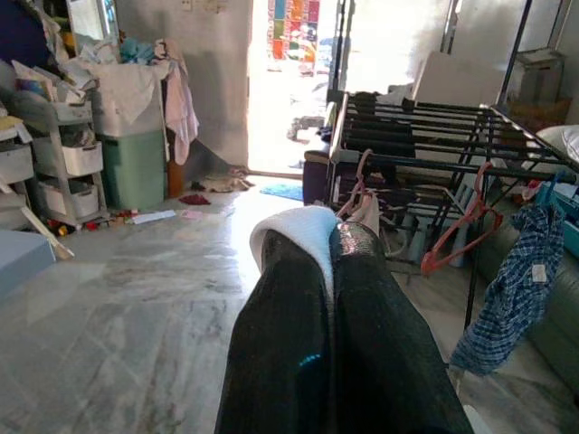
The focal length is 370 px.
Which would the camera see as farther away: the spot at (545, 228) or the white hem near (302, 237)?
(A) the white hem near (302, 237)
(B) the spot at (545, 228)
(B)
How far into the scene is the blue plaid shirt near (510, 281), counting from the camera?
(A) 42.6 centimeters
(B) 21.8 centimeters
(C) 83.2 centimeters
(C)
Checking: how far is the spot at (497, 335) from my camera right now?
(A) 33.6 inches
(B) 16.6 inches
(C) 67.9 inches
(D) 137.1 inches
(A)
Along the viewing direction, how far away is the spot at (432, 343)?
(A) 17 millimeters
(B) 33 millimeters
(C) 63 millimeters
(C)
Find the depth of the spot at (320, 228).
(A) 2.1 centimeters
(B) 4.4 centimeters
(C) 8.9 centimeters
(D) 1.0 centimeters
(C)
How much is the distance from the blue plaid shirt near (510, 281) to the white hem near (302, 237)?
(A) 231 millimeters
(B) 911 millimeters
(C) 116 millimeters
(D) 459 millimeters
(B)
